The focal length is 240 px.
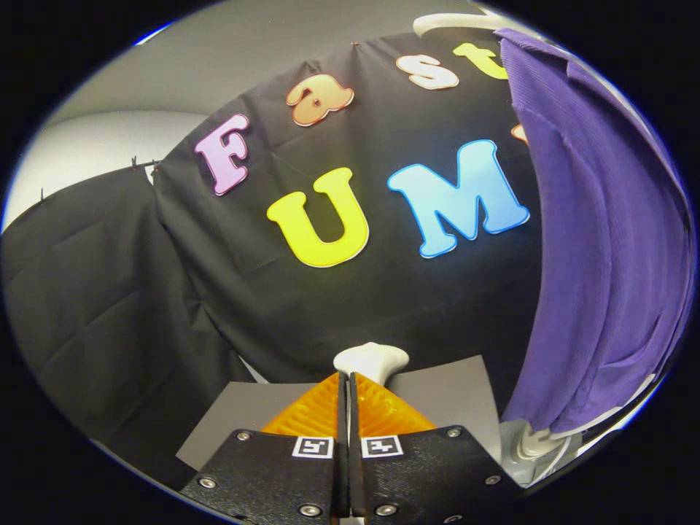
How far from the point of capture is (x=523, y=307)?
0.572 m

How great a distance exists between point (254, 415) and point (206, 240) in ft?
2.414

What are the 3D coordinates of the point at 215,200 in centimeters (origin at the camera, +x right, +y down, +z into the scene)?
(-49.6, -26.8, 76.1)

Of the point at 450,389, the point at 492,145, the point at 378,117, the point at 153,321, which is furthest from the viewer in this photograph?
the point at 153,321

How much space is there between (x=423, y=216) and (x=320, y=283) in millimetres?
397

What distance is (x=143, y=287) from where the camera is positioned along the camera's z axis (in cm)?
66.9

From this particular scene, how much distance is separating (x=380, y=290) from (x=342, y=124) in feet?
1.971

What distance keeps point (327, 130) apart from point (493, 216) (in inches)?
22.20

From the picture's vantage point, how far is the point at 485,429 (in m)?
0.167

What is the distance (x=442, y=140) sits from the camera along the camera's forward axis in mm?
551

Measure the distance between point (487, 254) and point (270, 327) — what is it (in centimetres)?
79.4

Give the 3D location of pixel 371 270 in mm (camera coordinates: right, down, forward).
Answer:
(64, 26, 710)

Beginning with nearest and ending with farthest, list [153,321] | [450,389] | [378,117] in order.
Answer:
[450,389] < [378,117] < [153,321]

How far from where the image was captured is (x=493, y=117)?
1.550 ft

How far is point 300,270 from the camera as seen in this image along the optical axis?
30.38 inches

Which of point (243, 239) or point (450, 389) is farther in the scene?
point (243, 239)

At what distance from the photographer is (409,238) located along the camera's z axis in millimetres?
657

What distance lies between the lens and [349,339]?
0.760m

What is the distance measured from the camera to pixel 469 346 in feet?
2.116

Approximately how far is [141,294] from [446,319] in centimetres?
110.0

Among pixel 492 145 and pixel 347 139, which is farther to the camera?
pixel 347 139

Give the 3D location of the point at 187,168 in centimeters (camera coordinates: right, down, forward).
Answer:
(-66.4, -45.8, 74.5)
